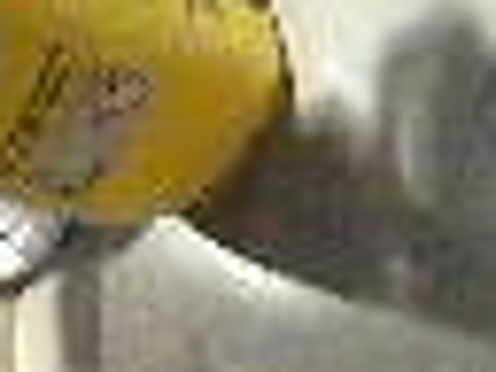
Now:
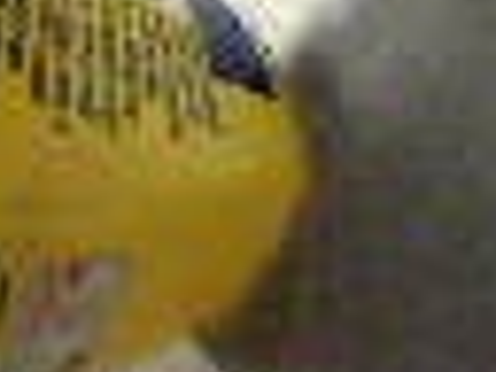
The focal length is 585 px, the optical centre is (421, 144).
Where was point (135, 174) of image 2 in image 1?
[163, 27]
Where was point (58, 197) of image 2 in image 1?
[108, 26]
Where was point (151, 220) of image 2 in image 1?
[170, 65]
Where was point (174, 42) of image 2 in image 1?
out of view
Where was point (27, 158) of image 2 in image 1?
out of view
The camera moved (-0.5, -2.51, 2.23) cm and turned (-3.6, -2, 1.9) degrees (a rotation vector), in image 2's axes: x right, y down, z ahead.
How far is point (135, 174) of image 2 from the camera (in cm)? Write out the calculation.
Same point in image 1: (163, 27)
Lens distortion: too large to triangulate
Estimated depth ≈ 6.2 cm
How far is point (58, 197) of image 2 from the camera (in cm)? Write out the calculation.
Same point in image 1: (108, 26)
Lens distortion: too large to triangulate
Estimated depth ≈ 5.3 cm
